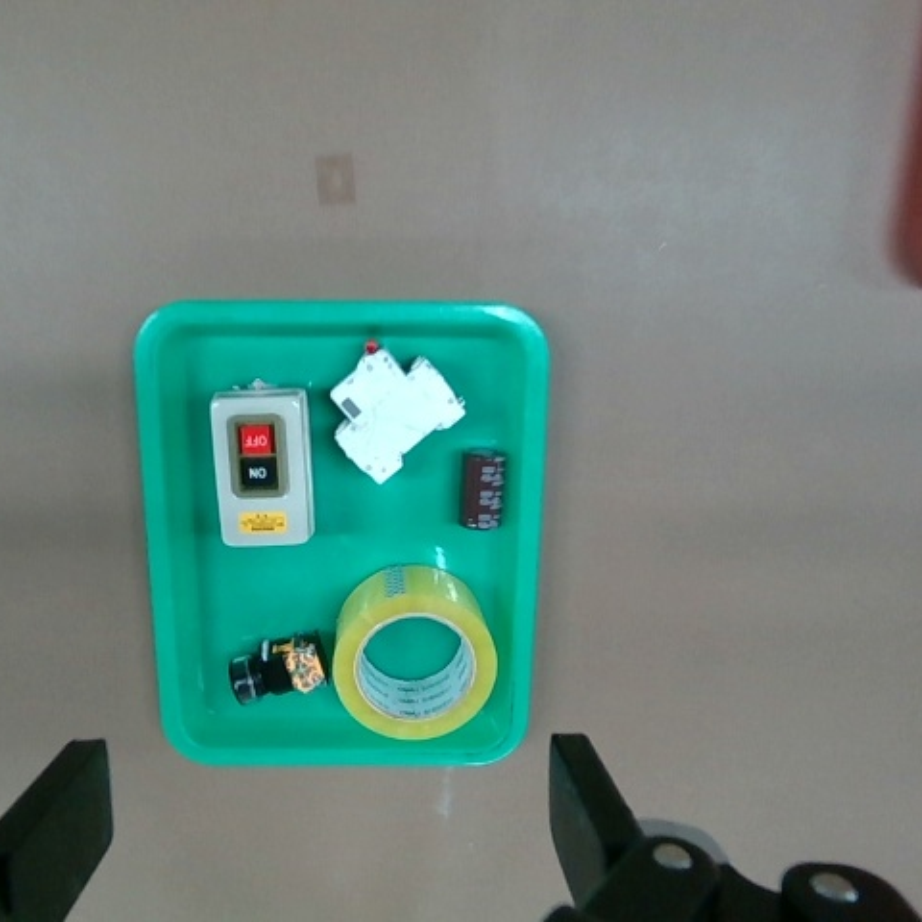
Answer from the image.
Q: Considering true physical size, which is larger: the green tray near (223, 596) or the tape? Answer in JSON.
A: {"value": "green tray"}
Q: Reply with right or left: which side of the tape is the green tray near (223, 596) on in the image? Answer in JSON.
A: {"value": "left"}
